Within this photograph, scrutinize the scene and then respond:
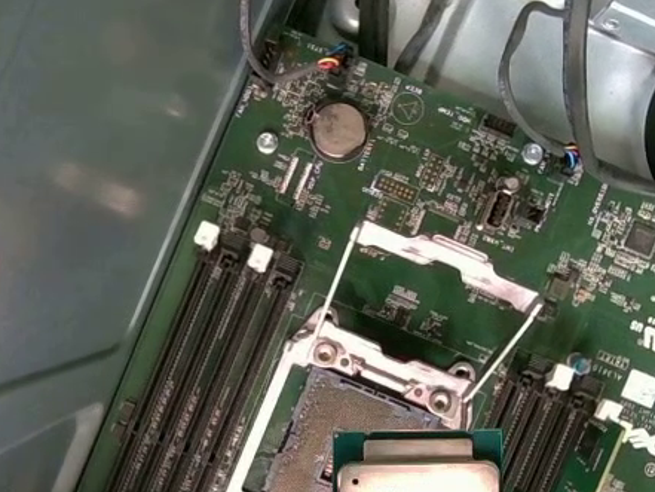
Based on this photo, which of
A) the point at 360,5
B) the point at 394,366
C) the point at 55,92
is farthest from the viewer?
the point at 360,5

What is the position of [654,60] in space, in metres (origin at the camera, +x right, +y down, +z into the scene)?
(0.131, -0.075, 0.229)

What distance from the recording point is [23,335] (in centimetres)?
15.0

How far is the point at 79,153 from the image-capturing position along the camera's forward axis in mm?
140

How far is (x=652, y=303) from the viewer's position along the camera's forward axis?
21.5 centimetres

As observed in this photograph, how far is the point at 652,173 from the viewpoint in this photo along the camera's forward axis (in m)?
0.222

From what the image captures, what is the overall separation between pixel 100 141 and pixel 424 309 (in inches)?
5.01

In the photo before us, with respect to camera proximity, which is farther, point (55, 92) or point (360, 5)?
point (360, 5)

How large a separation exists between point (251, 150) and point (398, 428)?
11.7cm

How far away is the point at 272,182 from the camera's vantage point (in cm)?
22.5

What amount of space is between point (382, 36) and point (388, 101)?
0.030m

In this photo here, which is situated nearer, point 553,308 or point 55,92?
point 55,92

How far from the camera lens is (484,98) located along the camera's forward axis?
236mm

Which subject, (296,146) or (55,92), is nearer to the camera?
(55,92)

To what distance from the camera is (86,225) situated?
158 mm

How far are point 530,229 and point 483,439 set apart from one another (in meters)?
0.094

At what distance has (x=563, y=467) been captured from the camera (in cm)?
20.9

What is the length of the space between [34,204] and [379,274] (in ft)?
0.408

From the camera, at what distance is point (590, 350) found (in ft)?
0.708

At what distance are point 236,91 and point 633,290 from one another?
6.60 inches

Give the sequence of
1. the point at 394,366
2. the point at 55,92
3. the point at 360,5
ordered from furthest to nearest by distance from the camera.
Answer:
the point at 360,5 → the point at 394,366 → the point at 55,92

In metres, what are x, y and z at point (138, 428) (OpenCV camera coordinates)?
(-0.071, 0.069, 0.224)

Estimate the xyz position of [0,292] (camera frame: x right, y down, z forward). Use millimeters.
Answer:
(-71, 10, 133)
